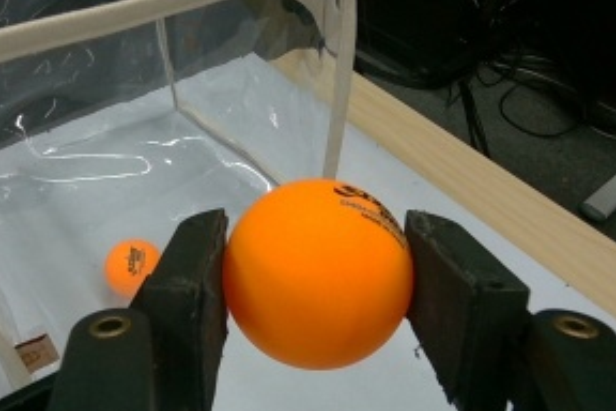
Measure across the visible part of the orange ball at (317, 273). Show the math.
Real size ≈ 3.4 cm
Endpoints: (317, 180), (317, 369)
Size in the image = 369 - 180 = 189 px
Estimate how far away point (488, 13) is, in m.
1.634
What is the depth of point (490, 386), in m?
0.072
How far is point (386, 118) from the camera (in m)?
0.509
